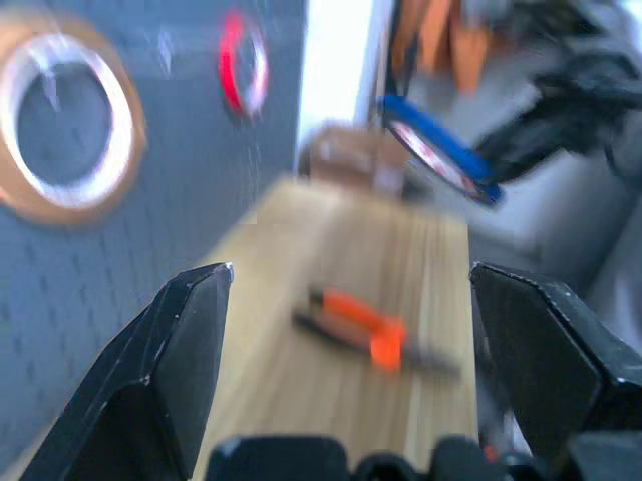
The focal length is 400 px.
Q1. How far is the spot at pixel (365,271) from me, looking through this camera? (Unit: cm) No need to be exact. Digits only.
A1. 45

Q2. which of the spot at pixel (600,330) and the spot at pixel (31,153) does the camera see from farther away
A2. spot at pixel (31,153)

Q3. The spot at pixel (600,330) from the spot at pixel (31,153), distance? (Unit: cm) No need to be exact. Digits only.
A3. 24

